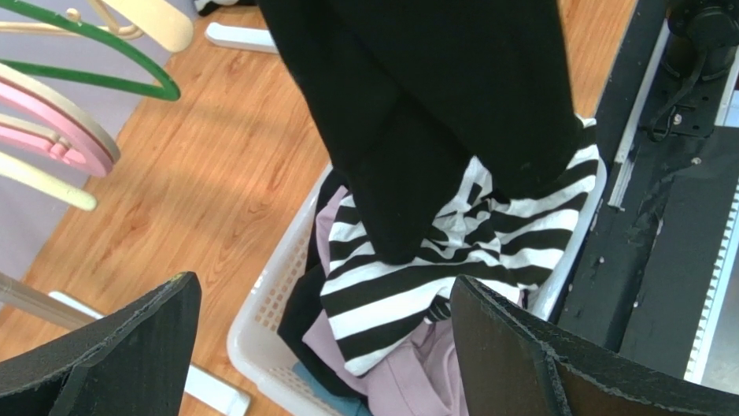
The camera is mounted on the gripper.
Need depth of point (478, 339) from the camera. 123 millimeters.
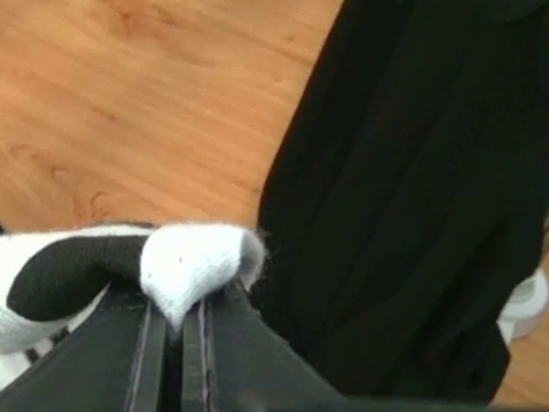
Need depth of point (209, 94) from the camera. 712 millimeters.
